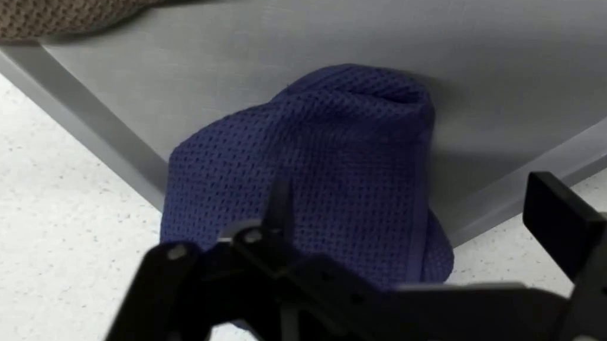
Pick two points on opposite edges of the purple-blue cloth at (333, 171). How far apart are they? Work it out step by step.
Physical size ≈ 14.0 cm
Endpoints: (174, 150), (426, 184)
Size in pixels = √((426 - 174)² + (184 - 150)²) = 254 px
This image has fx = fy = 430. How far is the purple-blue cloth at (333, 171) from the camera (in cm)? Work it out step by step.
Distance from the camera = focal length · physical size / size in pixels = 430 · 14.0 / 254 = 23.7 cm
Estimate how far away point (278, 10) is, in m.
0.231
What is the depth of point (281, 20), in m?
0.234
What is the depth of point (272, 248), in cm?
10.6
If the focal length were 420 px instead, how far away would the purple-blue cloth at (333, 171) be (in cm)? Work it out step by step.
Distance from the camera = focal length · physical size / size in pixels = 420 · 14.0 / 254 = 23.1 cm
